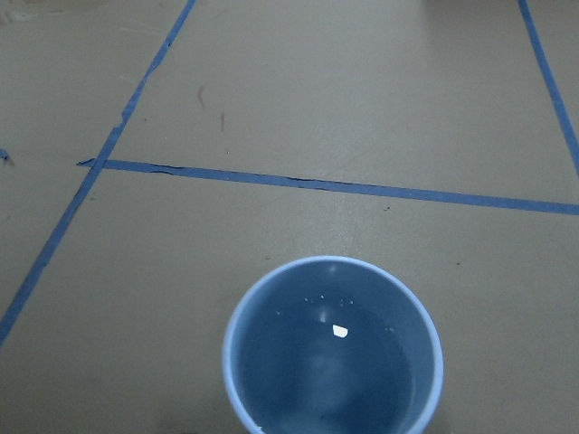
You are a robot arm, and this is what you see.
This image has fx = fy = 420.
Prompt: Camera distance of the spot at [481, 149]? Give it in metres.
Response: 0.358

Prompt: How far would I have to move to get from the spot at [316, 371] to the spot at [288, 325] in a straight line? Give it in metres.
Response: 0.033

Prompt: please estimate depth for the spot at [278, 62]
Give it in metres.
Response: 0.436

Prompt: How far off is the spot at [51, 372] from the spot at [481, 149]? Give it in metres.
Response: 0.359

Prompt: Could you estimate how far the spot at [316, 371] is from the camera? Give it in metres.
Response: 0.221

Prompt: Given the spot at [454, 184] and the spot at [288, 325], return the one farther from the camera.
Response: spot at [454, 184]

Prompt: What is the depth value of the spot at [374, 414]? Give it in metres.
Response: 0.206

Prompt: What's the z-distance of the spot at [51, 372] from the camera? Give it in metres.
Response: 0.250

